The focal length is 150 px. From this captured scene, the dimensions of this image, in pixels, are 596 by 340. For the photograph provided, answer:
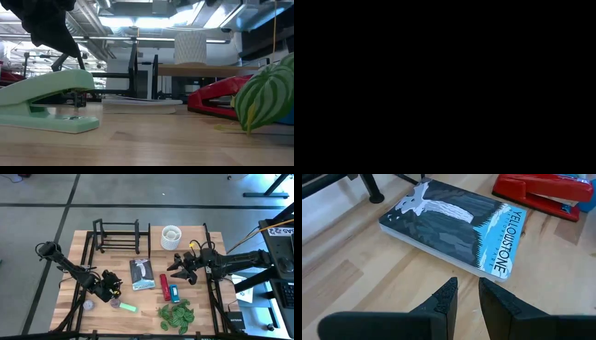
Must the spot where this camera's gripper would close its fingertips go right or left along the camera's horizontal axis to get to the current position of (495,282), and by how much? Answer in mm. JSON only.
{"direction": "right", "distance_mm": 60}

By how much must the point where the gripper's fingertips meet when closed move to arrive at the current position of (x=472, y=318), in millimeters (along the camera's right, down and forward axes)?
(20, 62, 93)

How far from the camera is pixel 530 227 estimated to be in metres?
0.286

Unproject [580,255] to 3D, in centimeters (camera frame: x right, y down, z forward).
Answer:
(23.0, -0.5, 25.9)

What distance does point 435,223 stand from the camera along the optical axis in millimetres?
243

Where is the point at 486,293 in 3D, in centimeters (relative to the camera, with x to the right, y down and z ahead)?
(2.0, 2.0, 8.5)

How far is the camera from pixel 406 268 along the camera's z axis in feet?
0.766

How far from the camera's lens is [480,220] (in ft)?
0.837

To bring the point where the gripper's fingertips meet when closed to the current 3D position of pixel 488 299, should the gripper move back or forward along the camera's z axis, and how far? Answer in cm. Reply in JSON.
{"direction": "back", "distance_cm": 2.8}

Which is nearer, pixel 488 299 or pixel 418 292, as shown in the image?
pixel 488 299

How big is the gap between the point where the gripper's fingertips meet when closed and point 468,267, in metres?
0.107

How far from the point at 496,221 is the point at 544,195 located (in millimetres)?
131

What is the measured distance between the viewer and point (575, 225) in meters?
0.292

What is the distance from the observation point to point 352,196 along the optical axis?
30.6 cm

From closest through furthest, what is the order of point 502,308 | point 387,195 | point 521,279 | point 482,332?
point 502,308 → point 482,332 → point 521,279 → point 387,195

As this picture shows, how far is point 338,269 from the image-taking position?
227 millimetres

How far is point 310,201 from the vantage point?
0.959 feet

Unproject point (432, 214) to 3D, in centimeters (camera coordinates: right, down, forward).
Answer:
(-3.1, -7.5, 25.4)

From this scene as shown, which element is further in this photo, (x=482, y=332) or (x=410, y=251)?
(x=410, y=251)

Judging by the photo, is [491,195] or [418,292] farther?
[491,195]

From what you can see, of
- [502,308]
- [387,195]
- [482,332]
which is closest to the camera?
[502,308]

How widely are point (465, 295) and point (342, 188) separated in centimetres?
34.2

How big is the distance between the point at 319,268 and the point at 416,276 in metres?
0.152

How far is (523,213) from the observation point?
0.271 metres

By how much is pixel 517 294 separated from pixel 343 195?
0.382 m

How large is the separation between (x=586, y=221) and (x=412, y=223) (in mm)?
341

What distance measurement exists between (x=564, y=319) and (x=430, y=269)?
0.684 ft
